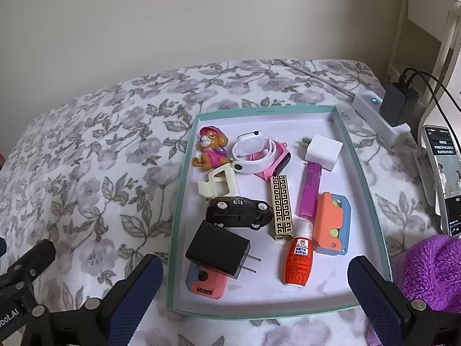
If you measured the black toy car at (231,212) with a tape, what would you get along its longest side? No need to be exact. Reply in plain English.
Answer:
0.07 m.
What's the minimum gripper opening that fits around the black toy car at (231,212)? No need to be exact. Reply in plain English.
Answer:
0.03 m or so.
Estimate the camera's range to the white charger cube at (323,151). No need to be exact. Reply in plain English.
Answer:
Estimated at 0.28 m.
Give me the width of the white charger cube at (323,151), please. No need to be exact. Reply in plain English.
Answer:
I'd say 0.04 m.
